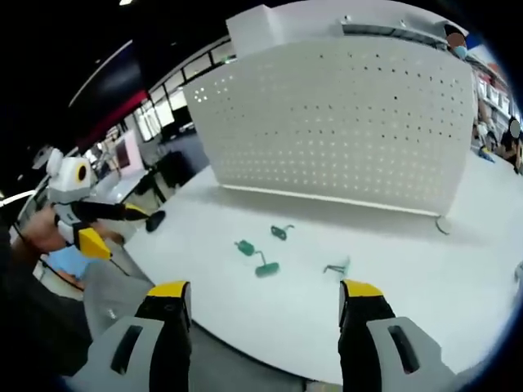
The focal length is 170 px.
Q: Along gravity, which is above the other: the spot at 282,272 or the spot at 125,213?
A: the spot at 125,213
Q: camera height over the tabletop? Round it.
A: around 11 inches
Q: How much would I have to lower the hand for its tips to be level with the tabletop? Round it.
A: around 6 inches
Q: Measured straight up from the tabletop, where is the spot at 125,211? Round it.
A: around 8 inches
